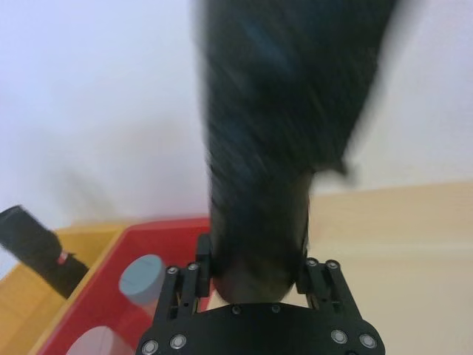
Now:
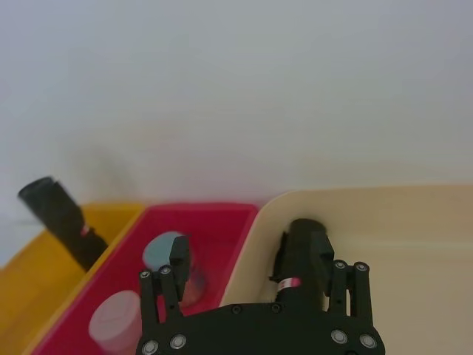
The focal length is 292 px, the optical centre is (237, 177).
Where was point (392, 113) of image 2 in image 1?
[419, 119]
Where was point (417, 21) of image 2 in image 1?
[458, 16]
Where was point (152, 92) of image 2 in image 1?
[157, 91]
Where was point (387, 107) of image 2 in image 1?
[415, 113]
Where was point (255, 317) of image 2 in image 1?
on the gripper
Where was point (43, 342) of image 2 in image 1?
out of view
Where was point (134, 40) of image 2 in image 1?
[138, 35]
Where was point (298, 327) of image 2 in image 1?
on the gripper
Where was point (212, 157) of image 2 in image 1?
hidden
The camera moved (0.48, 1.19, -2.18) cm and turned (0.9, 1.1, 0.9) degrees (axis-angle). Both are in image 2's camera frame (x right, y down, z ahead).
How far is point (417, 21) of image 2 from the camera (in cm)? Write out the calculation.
Match in image 1: (458, 16)
Lens distortion: small
Without the rotation = (458, 16) rotated by (-0.9, -1.1, -0.9) degrees = (445, 21)
Shift in x = 445 - 417 = 28 px
Pixels from centre = 445 - 237 = 208 px
Depth = (focal length * move right - pixels from centre * move ahead) / shift = (292 * 0.48 - 208 * (-2.18)) / 28 = (140.16 - (-453.44)) / 28 = 593.6 / 28 = 21.2 cm
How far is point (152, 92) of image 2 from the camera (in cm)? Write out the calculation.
Match in image 1: (157, 91)
Lens distortion: small
Without the rotation = (157, 91) rotated by (-0.9, -1.1, -0.9) degrees = (150, 97)
Shift in y = 97 - 92 = 5 px, too small to triangulate
Depth by eye ~ 33.9 cm
